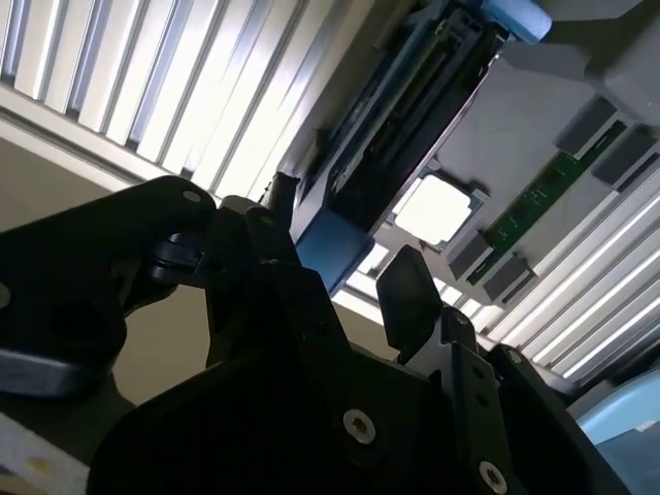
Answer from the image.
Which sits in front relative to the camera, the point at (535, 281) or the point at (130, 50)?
point at (130, 50)
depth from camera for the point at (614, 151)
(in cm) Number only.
26.0
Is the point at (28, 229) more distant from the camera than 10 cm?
No.
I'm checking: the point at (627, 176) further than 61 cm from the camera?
No.
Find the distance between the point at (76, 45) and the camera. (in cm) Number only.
25.2
